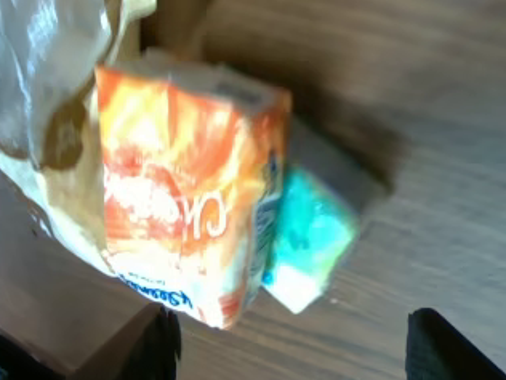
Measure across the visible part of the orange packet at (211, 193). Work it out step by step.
True size ≈ 5.1 cm
Edge pixels: (105, 182), (277, 201)
Apparent size = √((277 − 105)² + (201 − 182)²) = 173 px
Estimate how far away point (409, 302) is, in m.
0.187
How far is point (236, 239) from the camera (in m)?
0.146
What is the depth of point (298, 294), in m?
0.175
